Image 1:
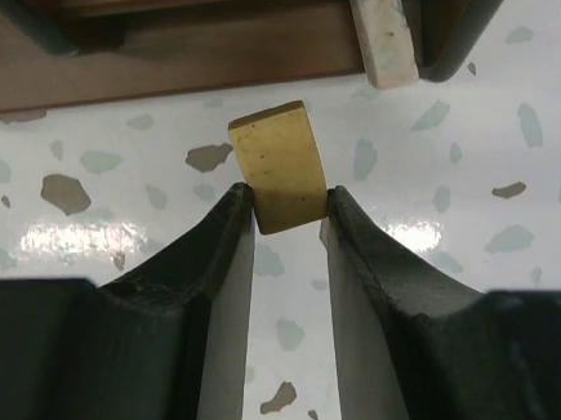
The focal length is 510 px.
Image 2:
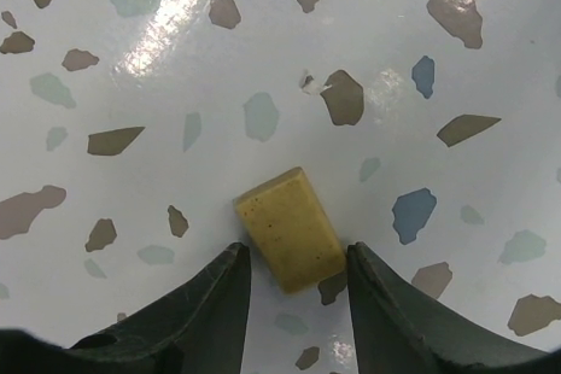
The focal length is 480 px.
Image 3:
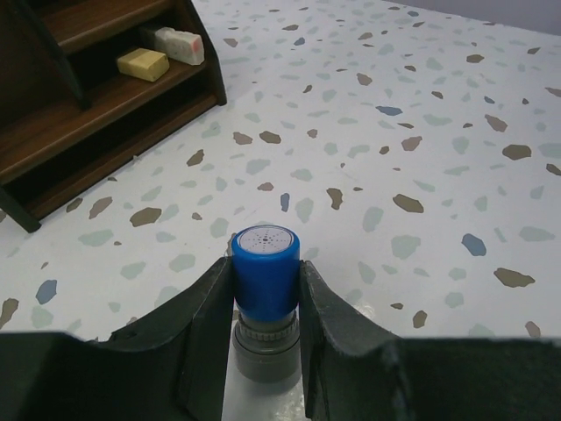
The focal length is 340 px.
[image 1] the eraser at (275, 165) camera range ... 138 millimetres.
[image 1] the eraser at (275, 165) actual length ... 33 millimetres.
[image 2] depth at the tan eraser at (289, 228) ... 138 millimetres.
